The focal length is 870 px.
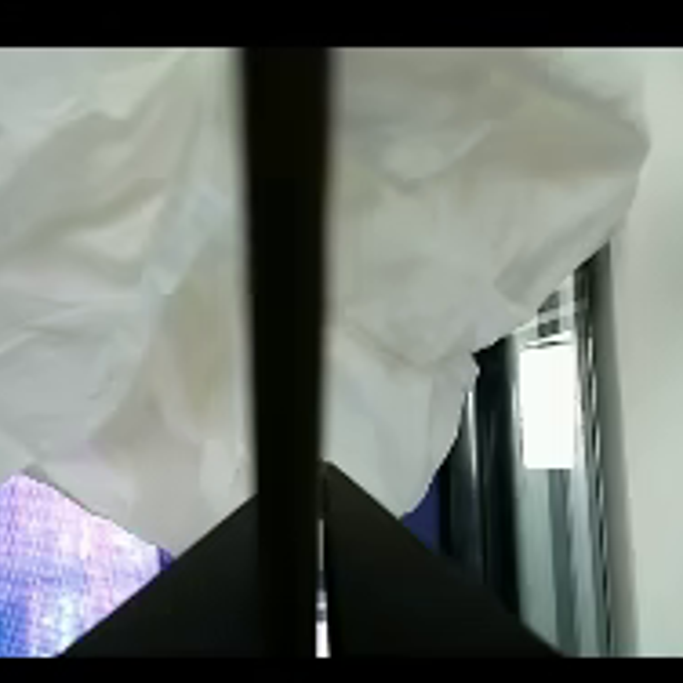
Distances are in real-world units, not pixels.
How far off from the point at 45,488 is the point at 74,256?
0.260 feet

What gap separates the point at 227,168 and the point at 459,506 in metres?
0.150

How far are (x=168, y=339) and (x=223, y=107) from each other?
84 millimetres

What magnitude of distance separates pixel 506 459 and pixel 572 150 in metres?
0.119

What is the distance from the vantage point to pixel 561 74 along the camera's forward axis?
34.8 cm

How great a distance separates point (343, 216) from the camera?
29.7 centimetres

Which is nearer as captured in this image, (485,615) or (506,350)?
(485,615)

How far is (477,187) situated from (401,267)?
4.6 cm

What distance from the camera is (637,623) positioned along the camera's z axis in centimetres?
33.6

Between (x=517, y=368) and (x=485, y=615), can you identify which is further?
(x=517, y=368)

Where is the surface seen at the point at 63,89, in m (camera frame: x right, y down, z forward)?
(-0.096, -0.088, 0.300)

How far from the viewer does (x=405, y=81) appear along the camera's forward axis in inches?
12.36

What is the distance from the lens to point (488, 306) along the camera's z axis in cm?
30.7

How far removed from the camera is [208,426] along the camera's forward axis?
0.938 feet

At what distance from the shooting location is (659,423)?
35.3 centimetres

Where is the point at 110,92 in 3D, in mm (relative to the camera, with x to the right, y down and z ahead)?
(-81, -87, 303)

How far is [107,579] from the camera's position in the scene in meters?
0.288

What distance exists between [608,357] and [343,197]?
131 mm

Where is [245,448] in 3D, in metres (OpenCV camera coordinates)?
(-0.031, 0.035, 0.283)

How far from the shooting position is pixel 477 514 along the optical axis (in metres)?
0.330
